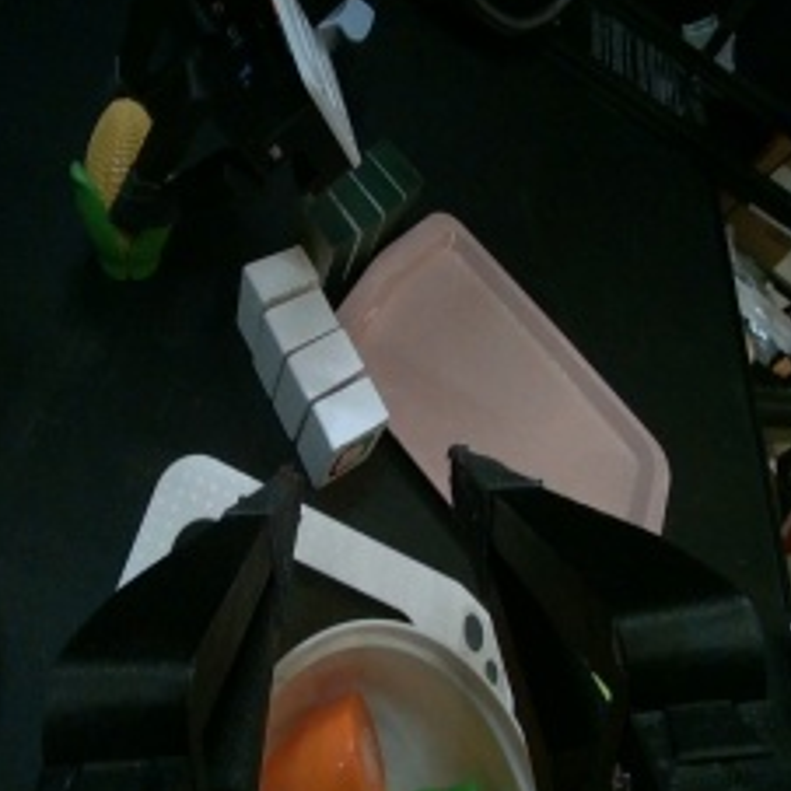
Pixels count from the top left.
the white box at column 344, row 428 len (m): 0.047
